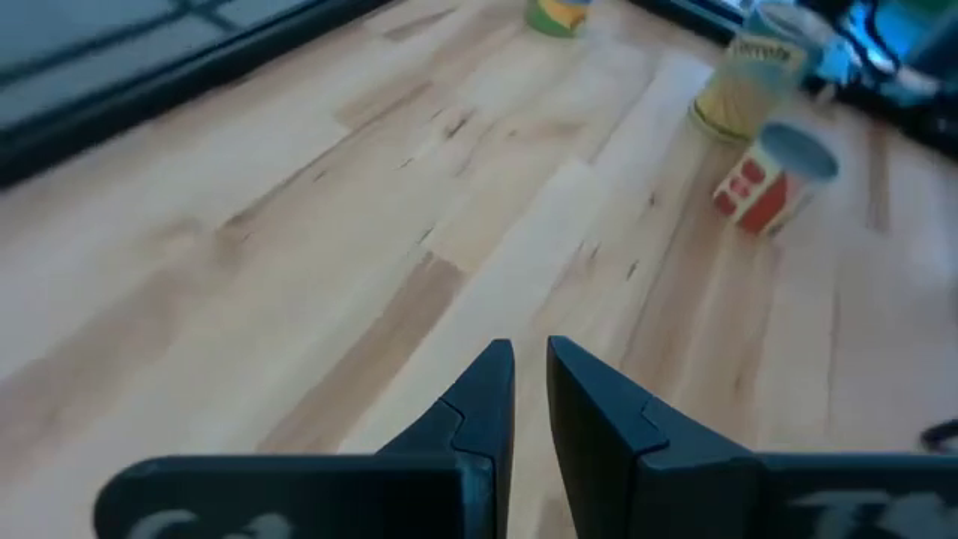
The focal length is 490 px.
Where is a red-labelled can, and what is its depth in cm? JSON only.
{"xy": [786, 166], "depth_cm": 33.0}
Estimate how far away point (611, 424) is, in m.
0.07
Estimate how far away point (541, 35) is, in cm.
47.9
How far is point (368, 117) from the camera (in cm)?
35.1
